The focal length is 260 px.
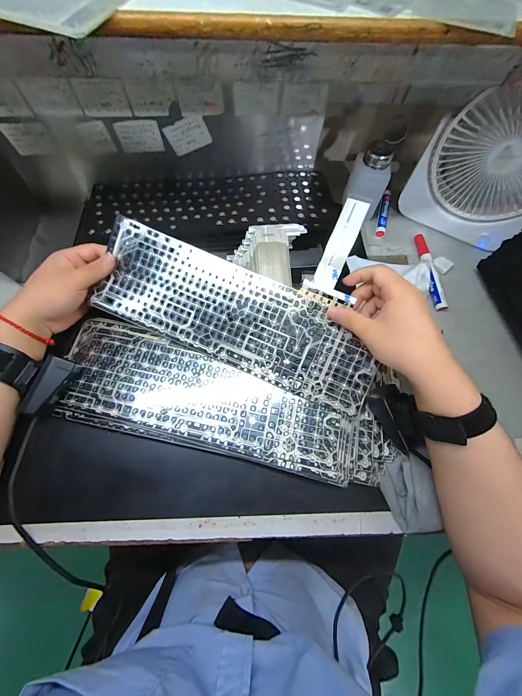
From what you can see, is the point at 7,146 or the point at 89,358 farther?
the point at 7,146

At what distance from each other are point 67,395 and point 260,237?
0.326 metres

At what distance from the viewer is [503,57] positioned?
20.1cm

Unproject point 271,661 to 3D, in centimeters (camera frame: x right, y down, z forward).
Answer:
(0.9, 28.4, 23.2)

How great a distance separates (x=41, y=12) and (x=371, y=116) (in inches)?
20.33

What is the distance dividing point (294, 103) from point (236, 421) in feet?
1.419

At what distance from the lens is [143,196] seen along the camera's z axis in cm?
41.6

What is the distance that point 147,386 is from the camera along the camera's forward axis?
315mm

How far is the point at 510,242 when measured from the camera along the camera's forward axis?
360mm

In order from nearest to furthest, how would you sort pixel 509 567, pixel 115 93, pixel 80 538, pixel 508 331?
1. pixel 509 567
2. pixel 80 538
3. pixel 115 93
4. pixel 508 331

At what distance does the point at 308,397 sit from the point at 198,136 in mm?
405

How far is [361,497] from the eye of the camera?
292mm

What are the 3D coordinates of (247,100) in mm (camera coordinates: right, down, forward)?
(-17, -331, 343)

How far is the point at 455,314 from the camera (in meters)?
0.375

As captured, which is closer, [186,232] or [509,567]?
[509,567]

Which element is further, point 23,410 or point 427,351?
point 23,410

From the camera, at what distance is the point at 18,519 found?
26.4cm

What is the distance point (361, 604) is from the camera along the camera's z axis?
401mm

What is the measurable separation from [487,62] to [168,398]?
1.388 feet

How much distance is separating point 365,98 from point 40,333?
2.123 feet

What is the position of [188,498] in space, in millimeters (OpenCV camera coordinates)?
(-80, 167, 284)

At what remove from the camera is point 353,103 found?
0.471 m

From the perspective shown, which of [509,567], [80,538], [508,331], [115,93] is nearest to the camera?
[509,567]
